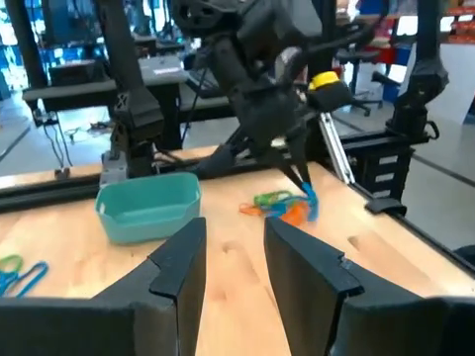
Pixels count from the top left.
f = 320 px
To grasp the teal basket seen at column 146, row 207, the jaws have to slide left.
The approach-axis offset between the TCP and the teal basket seen at column 146, row 207 is 0.392m.
